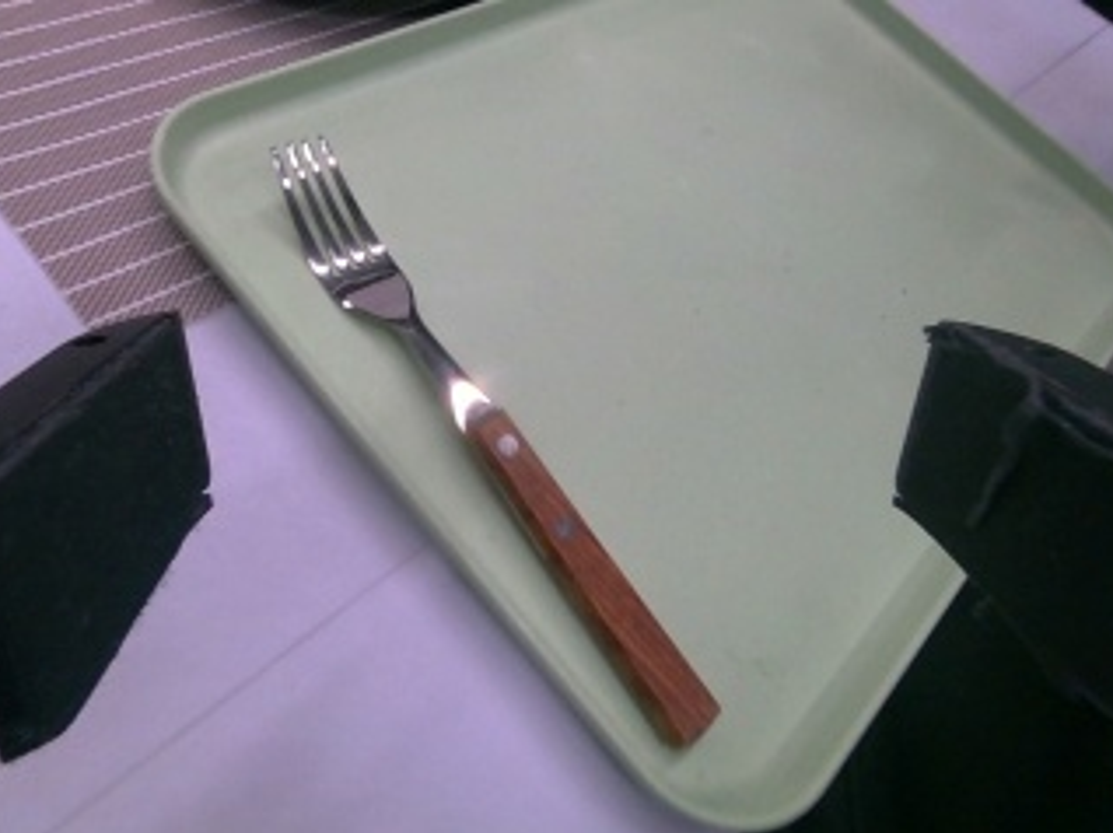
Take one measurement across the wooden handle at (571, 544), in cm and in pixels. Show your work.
Physical size ≈ 10.0 cm
Edges: (486, 415), (699, 736)
Size in pixels = √((699 - 486)² + (736 - 415)²) = 385 px
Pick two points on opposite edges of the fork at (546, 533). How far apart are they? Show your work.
Physical size ≈ 21.5 cm
Edges: (279, 149), (691, 741)
Size in pixels = √((691 - 279)² + (741 - 149)²) = 721 px
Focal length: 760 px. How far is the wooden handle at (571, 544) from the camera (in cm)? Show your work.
Depth = focal length × physical size / size in pixels = 760 × 10.0 / 385 = 19.7 cm
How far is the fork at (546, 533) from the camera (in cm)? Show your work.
Depth = focal length × physical size / size in pixels = 760 × 21.5 / 721 = 22.7 cm
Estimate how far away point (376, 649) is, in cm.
18.8
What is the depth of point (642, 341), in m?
0.25
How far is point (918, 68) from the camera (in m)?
0.39
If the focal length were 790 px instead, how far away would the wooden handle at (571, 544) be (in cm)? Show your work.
Depth = focal length × physical size / size in pixels = 790 × 10.0 / 385 = 20.5 cm
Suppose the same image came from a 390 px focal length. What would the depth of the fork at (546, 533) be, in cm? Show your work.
Depth = focal length × physical size / size in pixels = 390 × 21.5 / 721 = 11.6 cm
